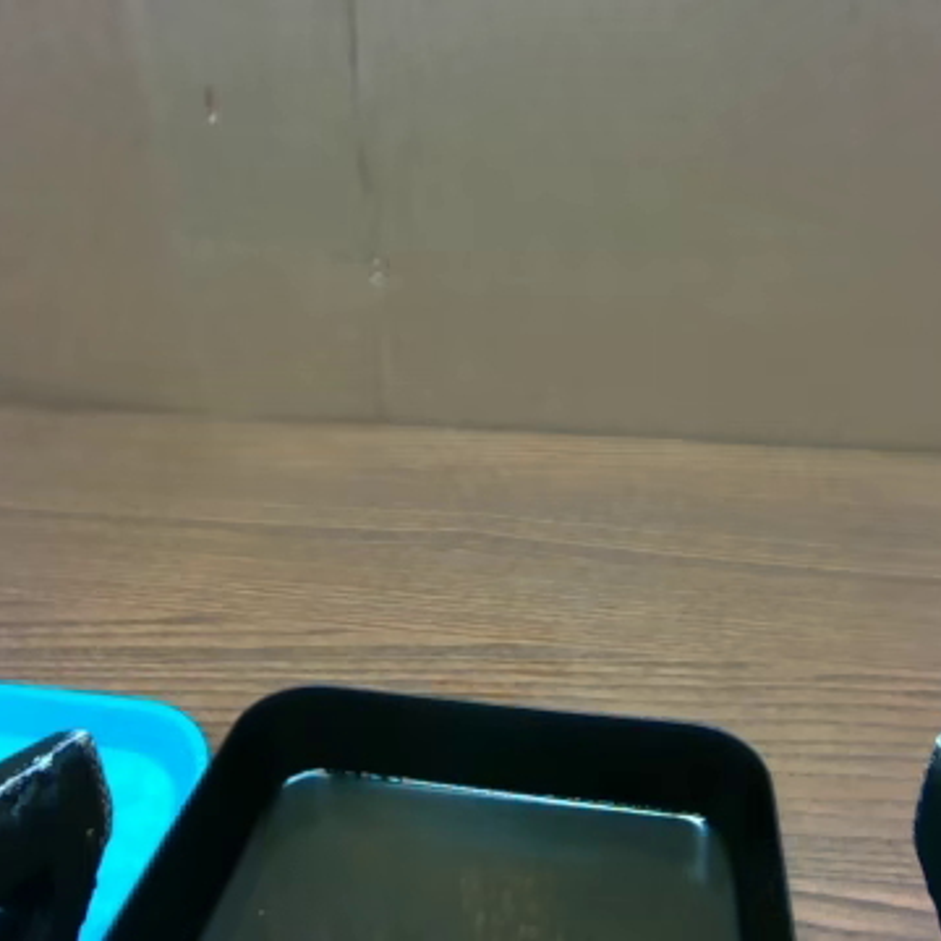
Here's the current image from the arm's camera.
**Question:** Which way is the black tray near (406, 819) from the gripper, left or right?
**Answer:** Left.

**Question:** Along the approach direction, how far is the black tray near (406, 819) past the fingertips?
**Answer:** 6.2 inches.

